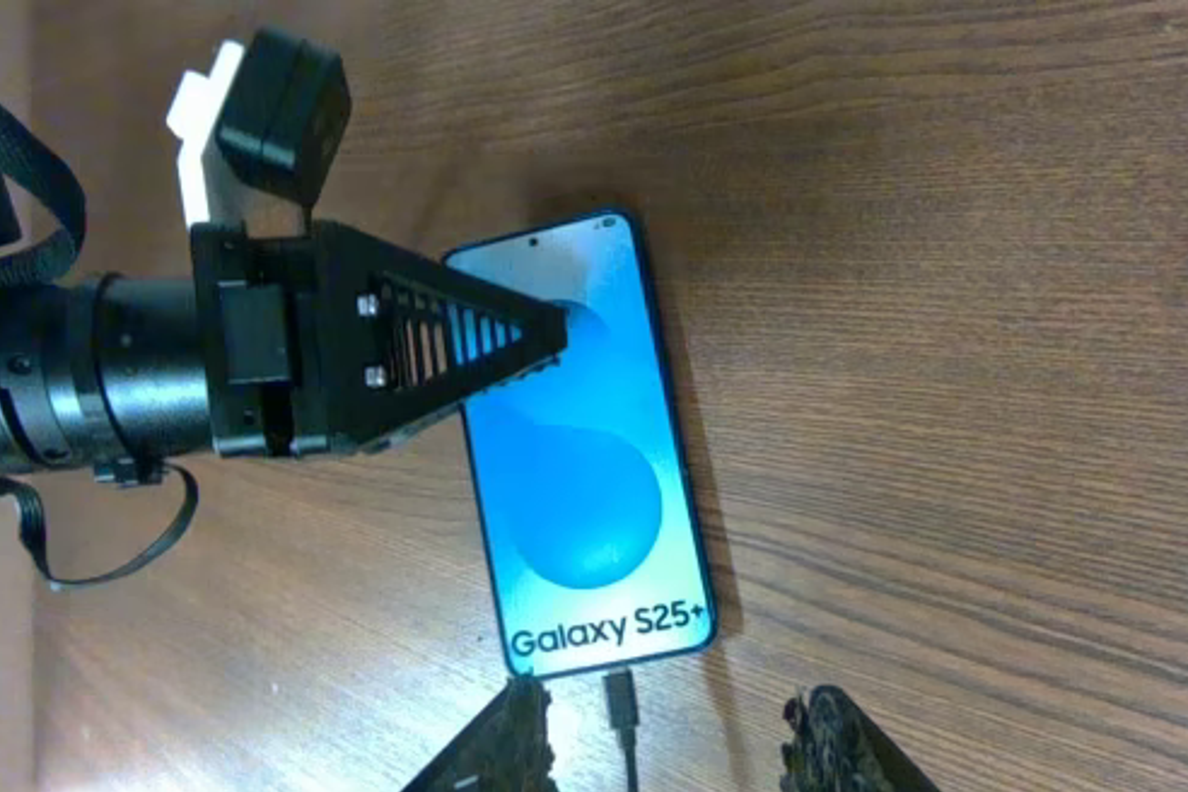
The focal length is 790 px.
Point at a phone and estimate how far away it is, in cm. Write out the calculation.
Position in the image: (580, 484)
Edges: (532, 233), (617, 667)
Size in pixels = √((617 - 532)² + (667 - 233)²) = 442 px
Real size ≈ 15.9 cm
Depth = focal length · real size / size in pixels = 790 · 15.9 / 442 = 28.4 cm
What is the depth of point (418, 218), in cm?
37.2
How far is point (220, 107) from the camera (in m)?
0.232
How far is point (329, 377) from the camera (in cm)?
21.7
